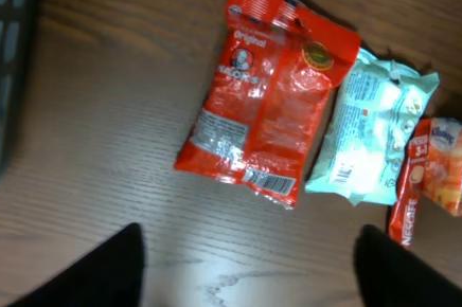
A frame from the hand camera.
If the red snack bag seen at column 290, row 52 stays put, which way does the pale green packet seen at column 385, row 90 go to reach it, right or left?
left
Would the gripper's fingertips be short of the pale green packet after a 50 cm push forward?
no
